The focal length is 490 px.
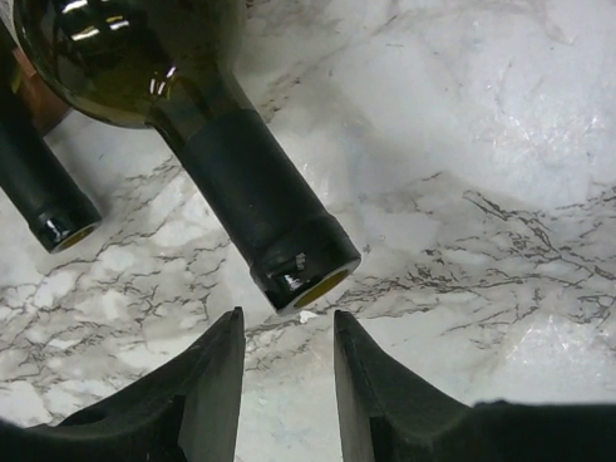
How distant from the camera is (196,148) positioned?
139mm

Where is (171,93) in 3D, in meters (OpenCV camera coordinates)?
(-0.039, -0.039, 0.141)

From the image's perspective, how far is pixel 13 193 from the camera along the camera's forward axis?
0.732ft

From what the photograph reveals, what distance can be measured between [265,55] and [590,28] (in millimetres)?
132

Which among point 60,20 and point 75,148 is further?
point 75,148

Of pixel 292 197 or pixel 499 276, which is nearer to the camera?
pixel 292 197

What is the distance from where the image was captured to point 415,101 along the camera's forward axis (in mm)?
211

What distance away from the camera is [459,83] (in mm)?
206

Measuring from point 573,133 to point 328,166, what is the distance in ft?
0.332

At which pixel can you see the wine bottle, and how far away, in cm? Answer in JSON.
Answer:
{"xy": [256, 195], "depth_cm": 13.3}

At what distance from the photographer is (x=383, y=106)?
21.5 cm

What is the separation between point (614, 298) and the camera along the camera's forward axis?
20.0cm

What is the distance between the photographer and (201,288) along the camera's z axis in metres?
0.250

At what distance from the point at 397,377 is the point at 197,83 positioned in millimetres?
98

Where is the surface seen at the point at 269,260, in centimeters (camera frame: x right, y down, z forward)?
(-1.0, 0.8, 13.0)

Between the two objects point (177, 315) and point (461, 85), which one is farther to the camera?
point (177, 315)

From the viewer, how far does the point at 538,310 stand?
0.208 meters

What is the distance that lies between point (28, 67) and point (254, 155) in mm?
141
